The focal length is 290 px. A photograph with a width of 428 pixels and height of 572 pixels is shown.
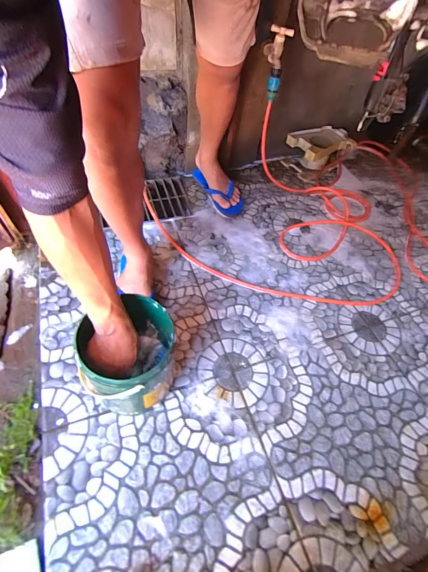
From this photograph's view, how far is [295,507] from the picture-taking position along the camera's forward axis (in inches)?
21.25

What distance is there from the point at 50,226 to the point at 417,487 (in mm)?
797

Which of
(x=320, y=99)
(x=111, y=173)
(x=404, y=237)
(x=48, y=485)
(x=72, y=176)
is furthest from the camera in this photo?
(x=320, y=99)

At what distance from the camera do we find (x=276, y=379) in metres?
0.681

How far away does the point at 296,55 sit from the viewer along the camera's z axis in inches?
39.56

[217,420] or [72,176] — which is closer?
[72,176]

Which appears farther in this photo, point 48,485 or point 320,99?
point 320,99

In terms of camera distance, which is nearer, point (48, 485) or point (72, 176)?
point (72, 176)

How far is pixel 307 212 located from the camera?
3.516 feet

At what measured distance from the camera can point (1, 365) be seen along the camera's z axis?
66.3 cm

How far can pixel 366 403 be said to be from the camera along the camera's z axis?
67.0cm

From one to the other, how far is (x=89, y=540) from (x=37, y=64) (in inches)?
25.21

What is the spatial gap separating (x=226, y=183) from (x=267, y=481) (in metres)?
0.878

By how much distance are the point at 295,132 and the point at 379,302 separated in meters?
0.752

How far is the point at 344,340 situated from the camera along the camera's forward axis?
76.1 cm

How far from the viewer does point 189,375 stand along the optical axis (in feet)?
2.192

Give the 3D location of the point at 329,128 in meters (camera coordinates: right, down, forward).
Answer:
(0.496, -0.673, 1.231)

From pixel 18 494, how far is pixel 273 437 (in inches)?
19.40

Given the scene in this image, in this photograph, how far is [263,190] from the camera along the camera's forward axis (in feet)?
3.657

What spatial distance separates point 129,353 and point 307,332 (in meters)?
0.465

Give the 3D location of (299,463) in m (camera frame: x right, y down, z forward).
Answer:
(0.173, 0.357, 0.584)

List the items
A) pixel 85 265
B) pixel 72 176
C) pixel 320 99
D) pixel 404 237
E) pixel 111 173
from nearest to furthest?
pixel 72 176
pixel 85 265
pixel 111 173
pixel 404 237
pixel 320 99

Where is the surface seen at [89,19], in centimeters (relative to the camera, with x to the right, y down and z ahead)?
(-14.3, -30.4, 33.0)
